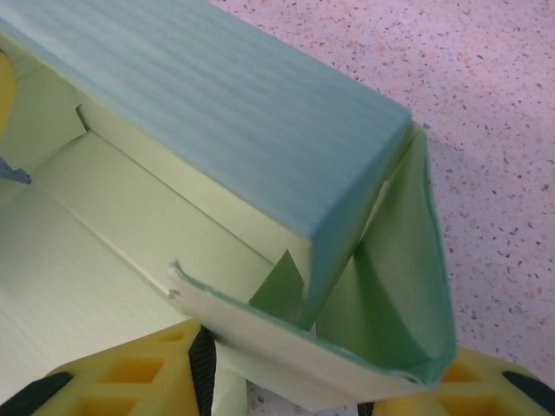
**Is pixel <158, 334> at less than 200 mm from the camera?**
yes

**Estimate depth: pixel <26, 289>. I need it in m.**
about 0.151 m

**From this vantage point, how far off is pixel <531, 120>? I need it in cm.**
about 19.9 cm

